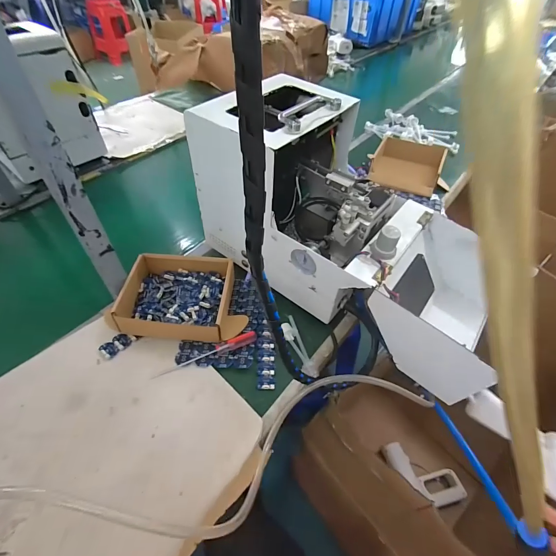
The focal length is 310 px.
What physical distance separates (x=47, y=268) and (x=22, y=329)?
177 mm

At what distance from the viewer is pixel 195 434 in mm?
417

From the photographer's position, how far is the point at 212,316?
0.50 metres

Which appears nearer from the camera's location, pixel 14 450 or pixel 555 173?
pixel 14 450

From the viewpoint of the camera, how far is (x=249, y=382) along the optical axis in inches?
18.64

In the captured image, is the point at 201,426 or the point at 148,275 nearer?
the point at 201,426

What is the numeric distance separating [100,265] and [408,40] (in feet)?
6.85

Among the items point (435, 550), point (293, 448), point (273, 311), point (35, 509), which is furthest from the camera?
point (293, 448)

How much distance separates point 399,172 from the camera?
2.495ft

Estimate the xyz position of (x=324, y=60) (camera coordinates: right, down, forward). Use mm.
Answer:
(170, -799, 1153)

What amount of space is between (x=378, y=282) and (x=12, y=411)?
0.52 metres

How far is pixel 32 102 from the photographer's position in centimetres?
30.9

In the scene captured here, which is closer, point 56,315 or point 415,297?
point 415,297

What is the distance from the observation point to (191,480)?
38.7 centimetres

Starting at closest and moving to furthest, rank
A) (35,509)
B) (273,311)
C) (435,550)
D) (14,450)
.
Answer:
(273,311) < (35,509) < (14,450) < (435,550)

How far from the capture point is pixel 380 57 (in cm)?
167.4

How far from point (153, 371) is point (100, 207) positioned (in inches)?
22.70

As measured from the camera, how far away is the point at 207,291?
20.78 inches

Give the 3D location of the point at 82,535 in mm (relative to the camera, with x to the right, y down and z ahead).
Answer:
(-214, 282, 343)

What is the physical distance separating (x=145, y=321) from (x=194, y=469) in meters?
0.23

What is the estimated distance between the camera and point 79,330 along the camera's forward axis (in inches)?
19.32

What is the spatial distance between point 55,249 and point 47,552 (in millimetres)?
721

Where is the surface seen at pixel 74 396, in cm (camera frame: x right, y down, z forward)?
(-28.2, 16.4, 43.5)
